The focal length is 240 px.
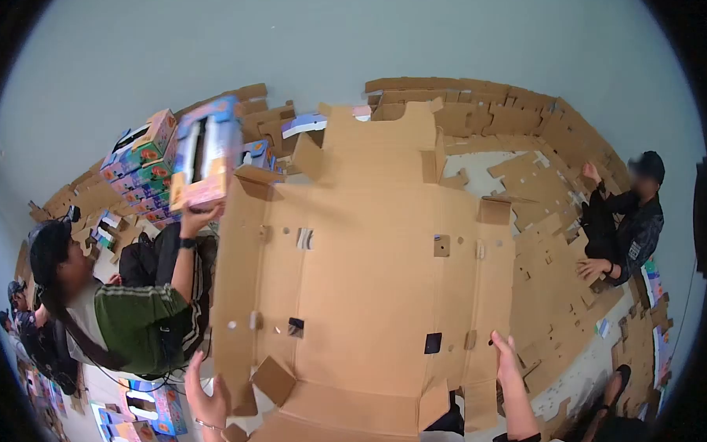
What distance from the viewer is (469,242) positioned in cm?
41.5

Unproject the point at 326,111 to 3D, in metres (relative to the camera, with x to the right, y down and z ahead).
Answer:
(-0.065, -0.266, 0.540)

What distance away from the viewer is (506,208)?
43.7 cm

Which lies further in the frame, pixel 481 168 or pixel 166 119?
pixel 481 168

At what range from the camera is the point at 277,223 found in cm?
46.0

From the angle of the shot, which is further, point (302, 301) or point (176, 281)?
point (176, 281)

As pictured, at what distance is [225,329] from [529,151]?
2.071 meters

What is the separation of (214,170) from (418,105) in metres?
0.608

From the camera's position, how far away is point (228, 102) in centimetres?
69.9

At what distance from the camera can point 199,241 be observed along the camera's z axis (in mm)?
832

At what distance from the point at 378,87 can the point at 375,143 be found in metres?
0.843

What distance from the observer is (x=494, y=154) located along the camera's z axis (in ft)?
4.575

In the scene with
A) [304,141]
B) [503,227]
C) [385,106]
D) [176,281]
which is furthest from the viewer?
[385,106]

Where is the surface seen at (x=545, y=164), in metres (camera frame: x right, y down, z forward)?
(1.479, -0.429, 1.370)

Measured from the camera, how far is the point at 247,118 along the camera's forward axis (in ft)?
3.777

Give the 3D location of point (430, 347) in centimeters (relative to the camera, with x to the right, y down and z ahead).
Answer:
(13.6, 22.2, 36.5)

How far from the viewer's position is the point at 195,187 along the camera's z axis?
0.641 m

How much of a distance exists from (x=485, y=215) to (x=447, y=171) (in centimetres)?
89.7

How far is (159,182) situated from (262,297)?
89.4 centimetres

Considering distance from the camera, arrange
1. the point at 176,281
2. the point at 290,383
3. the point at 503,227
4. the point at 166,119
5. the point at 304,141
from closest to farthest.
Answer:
the point at 290,383
the point at 503,227
the point at 304,141
the point at 176,281
the point at 166,119

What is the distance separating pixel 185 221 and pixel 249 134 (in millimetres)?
735

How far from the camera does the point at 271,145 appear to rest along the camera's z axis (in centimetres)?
124.8

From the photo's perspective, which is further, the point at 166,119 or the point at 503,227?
the point at 166,119
